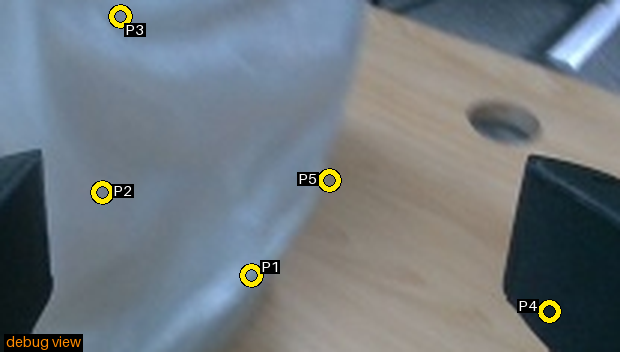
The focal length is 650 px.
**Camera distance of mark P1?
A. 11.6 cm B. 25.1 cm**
B.

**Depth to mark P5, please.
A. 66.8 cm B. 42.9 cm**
B.

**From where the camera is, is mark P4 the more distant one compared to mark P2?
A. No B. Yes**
A.

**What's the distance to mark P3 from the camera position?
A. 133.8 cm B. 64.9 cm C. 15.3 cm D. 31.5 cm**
C.

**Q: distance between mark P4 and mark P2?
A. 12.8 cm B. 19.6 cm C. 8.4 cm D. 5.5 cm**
A.

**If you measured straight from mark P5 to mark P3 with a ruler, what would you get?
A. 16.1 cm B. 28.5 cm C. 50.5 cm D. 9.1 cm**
B.

